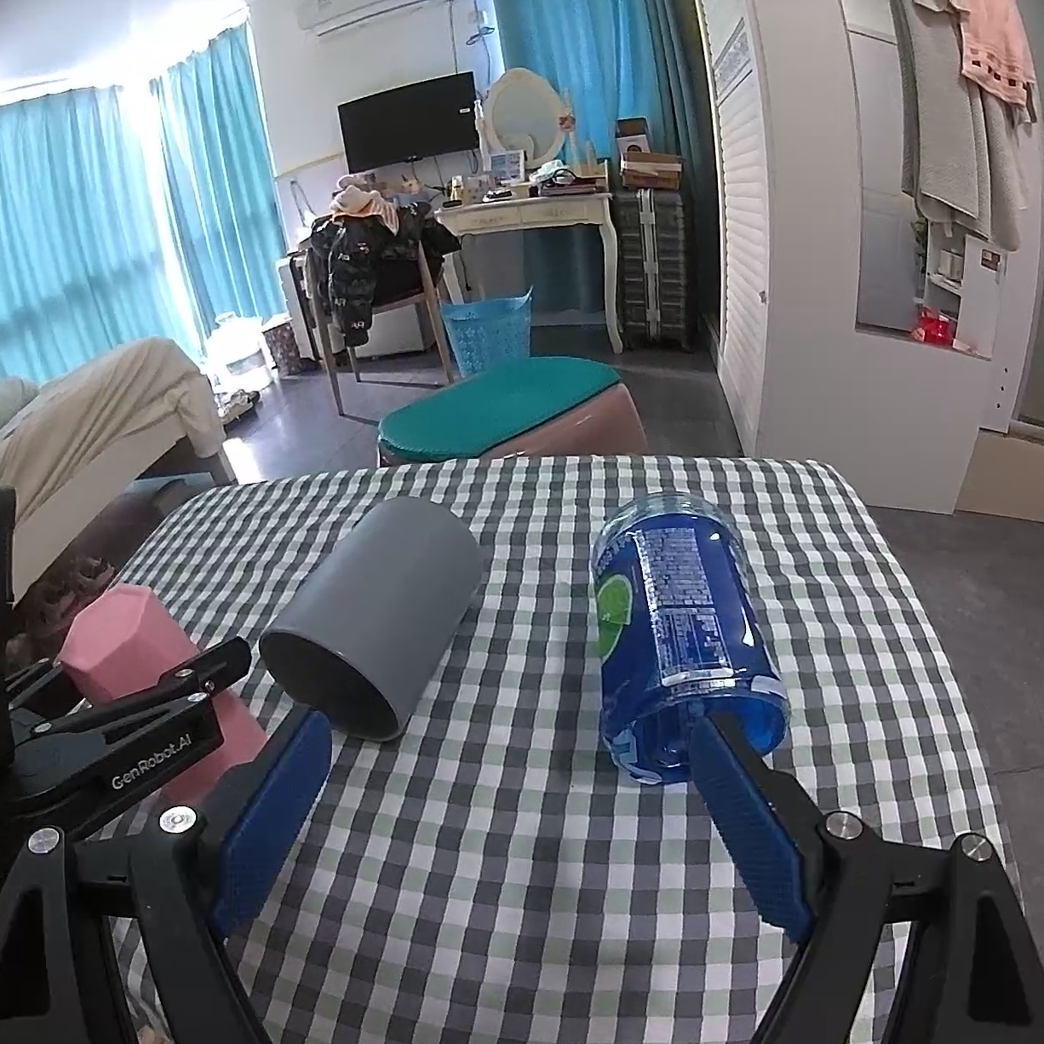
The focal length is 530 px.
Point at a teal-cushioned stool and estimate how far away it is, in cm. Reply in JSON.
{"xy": [538, 405], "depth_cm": 59.1}
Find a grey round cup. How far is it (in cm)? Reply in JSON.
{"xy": [358, 639], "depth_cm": 19.0}
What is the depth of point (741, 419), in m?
1.33
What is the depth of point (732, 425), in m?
1.51
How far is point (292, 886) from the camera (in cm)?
17.1
